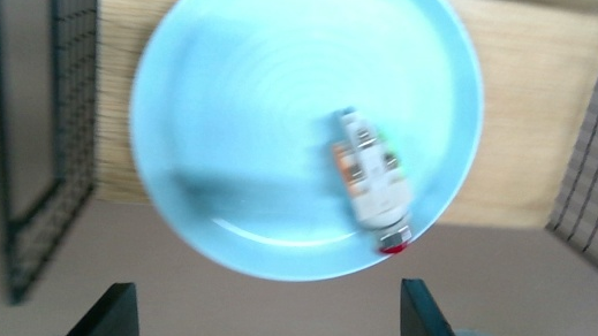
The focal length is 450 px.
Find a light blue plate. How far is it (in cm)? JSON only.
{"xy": [297, 33], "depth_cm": 23.0}
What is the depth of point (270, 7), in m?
0.224
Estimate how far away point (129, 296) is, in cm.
14.4
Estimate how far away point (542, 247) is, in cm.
51.4
